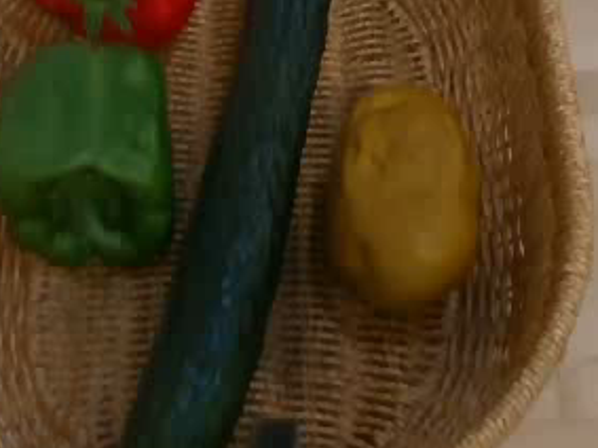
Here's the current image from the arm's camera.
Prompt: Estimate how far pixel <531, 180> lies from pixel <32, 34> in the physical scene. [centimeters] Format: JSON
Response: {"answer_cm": 24.1}

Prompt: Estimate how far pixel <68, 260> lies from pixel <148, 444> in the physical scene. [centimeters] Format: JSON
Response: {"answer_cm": 10.0}

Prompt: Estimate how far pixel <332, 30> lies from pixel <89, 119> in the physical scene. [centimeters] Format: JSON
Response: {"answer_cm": 14.4}

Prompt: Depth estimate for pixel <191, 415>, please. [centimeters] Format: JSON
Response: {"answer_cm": 44.8}

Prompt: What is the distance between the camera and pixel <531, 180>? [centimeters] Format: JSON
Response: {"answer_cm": 49.5}

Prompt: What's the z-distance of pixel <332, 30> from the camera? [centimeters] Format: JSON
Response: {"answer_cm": 58.3}

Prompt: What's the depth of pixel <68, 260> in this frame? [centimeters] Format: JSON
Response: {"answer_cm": 51.3}

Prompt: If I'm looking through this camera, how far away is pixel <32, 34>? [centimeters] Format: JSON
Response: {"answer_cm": 58.7}

